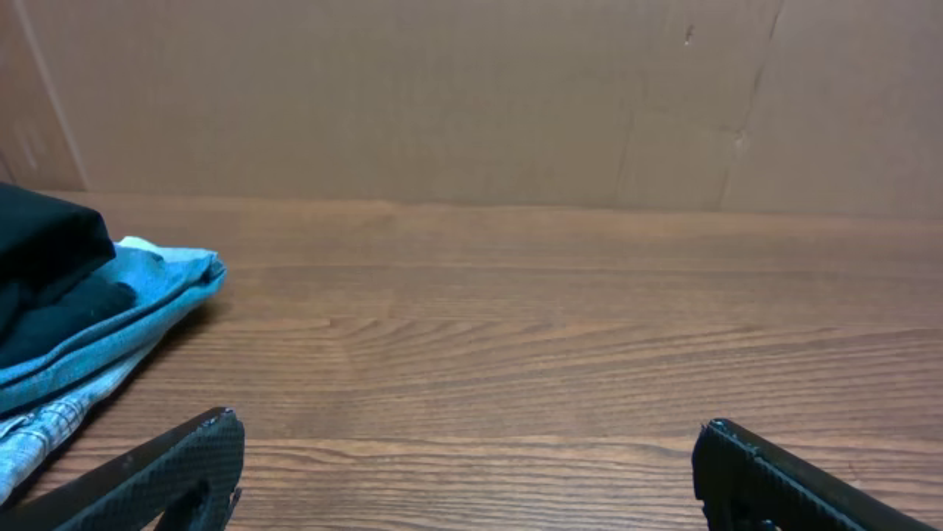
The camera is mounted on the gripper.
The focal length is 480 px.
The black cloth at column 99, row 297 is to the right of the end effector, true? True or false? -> False
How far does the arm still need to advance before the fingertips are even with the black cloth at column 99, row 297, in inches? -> Roughly 7.4 inches ahead of the tips.
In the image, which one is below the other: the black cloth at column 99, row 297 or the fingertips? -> The fingertips appear below the black cloth at column 99, row 297 in the image.
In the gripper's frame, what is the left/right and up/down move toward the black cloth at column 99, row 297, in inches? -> It's 9.3 inches to the left and 3.0 inches down.
